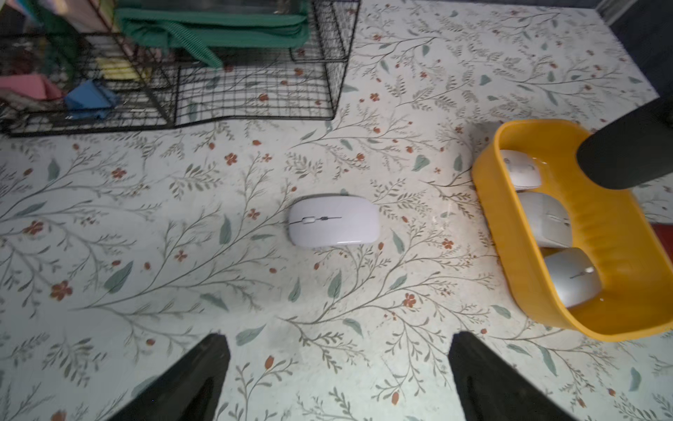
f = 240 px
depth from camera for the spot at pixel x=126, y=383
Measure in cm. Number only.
21.6
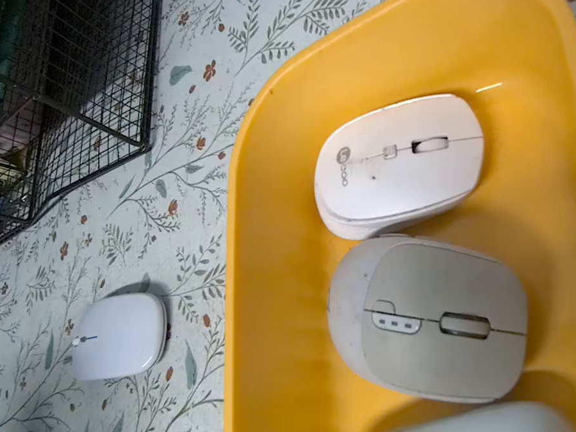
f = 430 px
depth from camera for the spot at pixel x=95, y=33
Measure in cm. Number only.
57.0
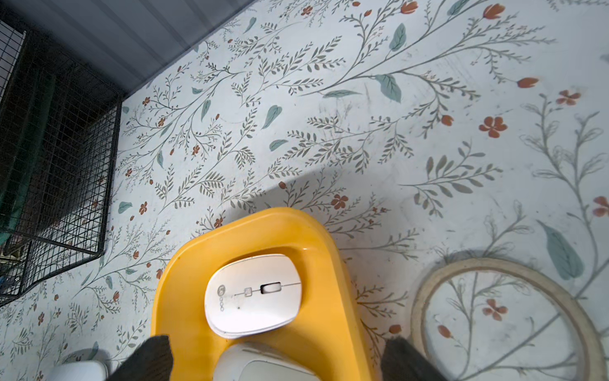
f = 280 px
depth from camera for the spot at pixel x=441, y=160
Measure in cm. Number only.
23.6
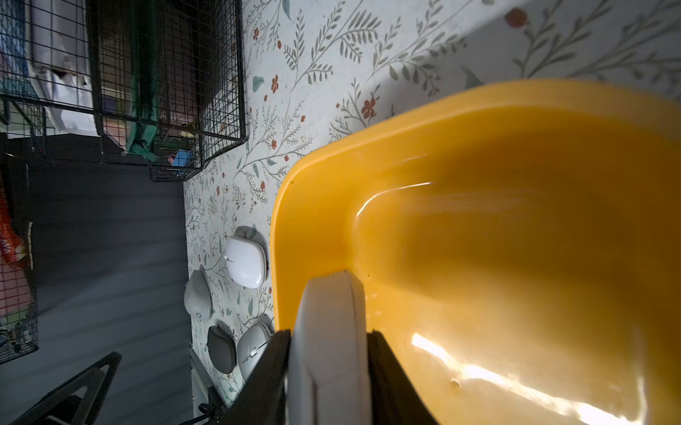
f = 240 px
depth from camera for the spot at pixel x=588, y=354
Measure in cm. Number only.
9.2
